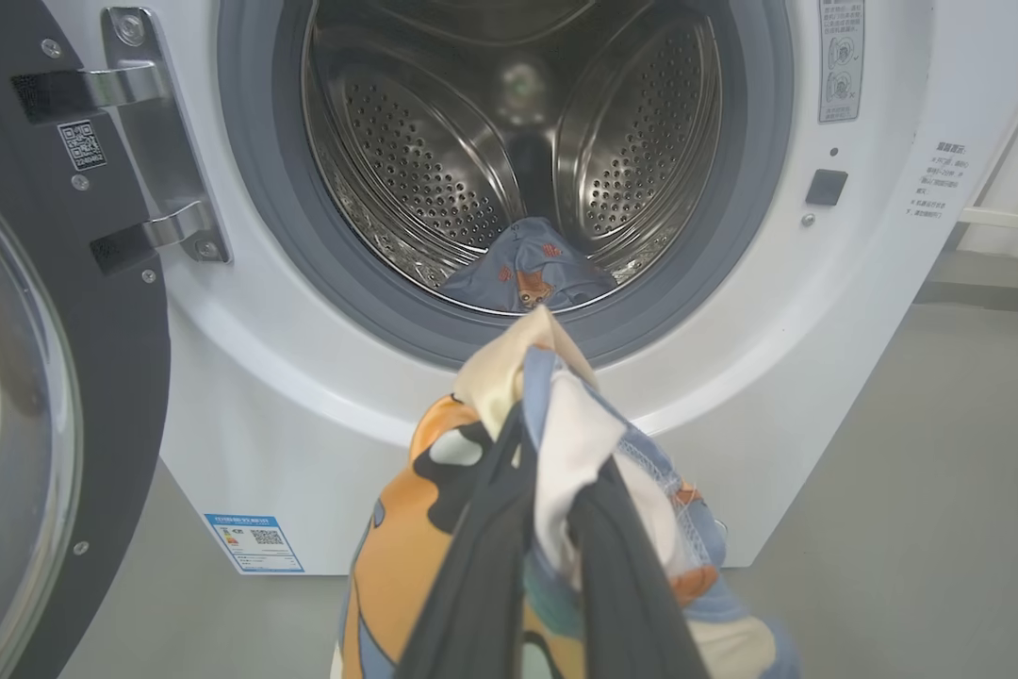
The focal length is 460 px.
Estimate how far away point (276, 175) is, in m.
0.256
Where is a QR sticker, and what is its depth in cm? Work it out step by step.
Position in the image: (81, 144)
Edge pixels: (72, 123), (92, 168)
Apparent size = sqrt((92 - 72)**2 + (168 - 123)**2) = 49 px
Physical size ~ 1.9 cm
Depth = focal length * physical size / apparent size = 460 * 1.9 / 49 = 17.8 cm
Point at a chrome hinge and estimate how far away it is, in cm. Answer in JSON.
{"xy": [148, 142], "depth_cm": 22.5}
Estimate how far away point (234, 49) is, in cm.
21.7
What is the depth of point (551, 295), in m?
0.493
